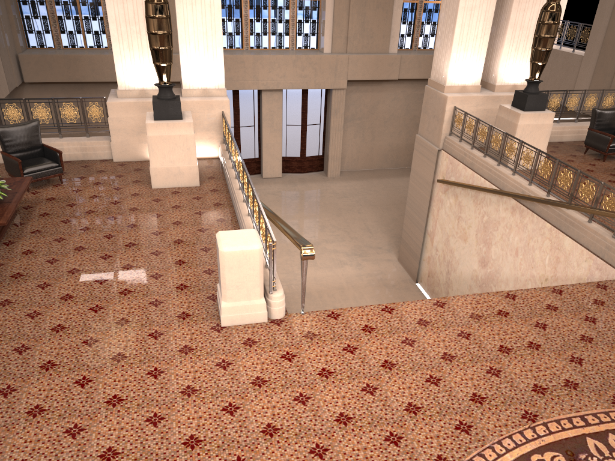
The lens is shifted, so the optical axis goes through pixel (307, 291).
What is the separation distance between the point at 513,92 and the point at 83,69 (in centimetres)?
1076

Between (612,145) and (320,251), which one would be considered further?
(320,251)

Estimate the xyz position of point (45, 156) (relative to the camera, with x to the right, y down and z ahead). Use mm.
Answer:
(-3960, -2033, 8010)

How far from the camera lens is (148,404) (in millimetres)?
4113

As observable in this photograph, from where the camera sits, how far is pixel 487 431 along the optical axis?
3.99 meters

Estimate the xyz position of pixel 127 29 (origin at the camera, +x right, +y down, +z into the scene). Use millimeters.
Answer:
(-2781, -4041, 8154)

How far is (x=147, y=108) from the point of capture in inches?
337

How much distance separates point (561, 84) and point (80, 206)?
1249 centimetres

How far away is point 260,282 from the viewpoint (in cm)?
489

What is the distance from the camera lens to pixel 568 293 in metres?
5.73

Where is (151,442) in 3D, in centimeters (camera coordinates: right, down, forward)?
(-112, 108, 379)

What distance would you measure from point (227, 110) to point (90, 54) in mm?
7325

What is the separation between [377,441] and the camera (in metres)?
3.87

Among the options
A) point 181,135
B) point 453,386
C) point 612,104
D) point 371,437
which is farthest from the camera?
point 612,104

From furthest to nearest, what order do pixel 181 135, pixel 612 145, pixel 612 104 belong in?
pixel 612 104 → pixel 612 145 → pixel 181 135

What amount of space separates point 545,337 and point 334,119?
12644 millimetres

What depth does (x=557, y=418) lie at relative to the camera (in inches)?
163

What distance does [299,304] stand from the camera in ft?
35.4

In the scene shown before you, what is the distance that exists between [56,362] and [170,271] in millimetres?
1709

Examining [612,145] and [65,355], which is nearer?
[65,355]

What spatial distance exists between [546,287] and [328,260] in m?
6.95

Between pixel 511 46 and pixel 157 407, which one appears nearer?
pixel 157 407

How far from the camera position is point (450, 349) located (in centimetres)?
483
